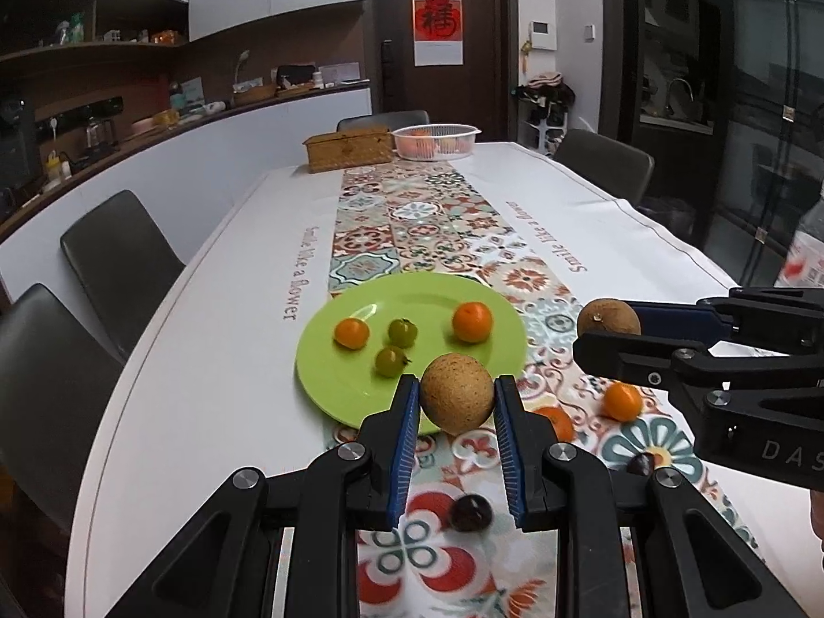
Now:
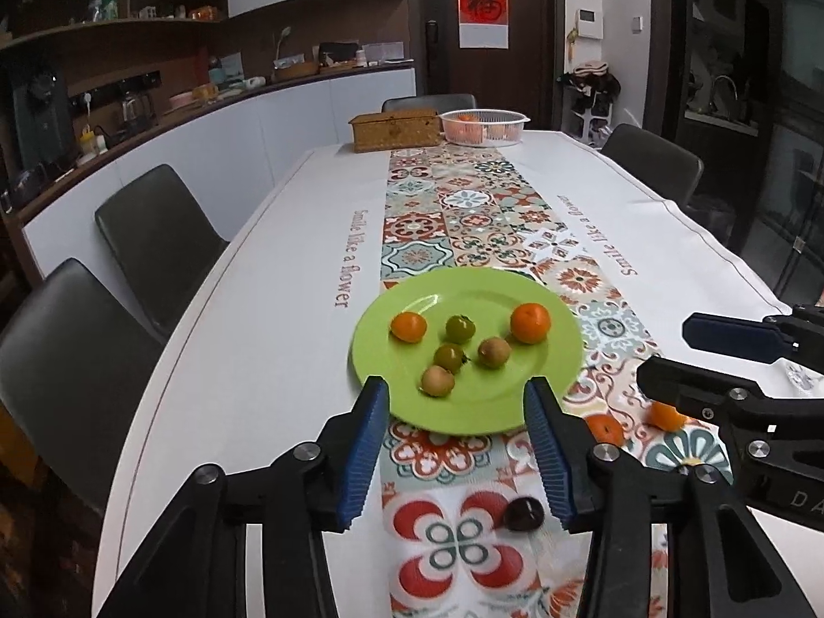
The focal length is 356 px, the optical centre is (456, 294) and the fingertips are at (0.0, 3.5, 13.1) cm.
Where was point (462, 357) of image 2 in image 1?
[403, 359]
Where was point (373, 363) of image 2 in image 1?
[316, 370]
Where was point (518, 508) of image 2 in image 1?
[463, 507]
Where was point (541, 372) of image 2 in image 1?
[489, 369]
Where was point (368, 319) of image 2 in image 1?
[312, 329]
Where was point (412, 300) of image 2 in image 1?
[356, 308]
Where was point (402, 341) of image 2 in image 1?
[344, 347]
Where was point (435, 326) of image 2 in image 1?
[378, 331]
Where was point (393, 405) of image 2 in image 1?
[337, 410]
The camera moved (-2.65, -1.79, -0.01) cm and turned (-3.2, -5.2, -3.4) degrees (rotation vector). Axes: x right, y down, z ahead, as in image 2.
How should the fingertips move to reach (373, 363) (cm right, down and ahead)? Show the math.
In image 1: (316, 370)
Lens distortion: too large to triangulate
Depth ≈ 31.3 cm
Right of the camera ≈ -7.5 cm
Down from the camera ≈ 6.2 cm
Offset = (right, down, depth) - fingertips = (-7.5, 6.2, 31.3) - (0.0, 3.5, 13.1) = (-7.5, 2.7, 18.2) cm
Is that point where the fingertips would close? no
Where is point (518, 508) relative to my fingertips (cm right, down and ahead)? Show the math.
In image 1: (463, 507)
Lens distortion: too large to triangulate
Depth ≈ 20.1 cm
Right of the camera ≈ 4.1 cm
Down from the camera ≈ 14.0 cm
Offset = (right, down, depth) - fingertips = (4.1, 14.0, 20.1) - (0.0, 3.5, 13.1) = (4.1, 10.5, 7.0) cm
Is that point where the fingertips would close? no
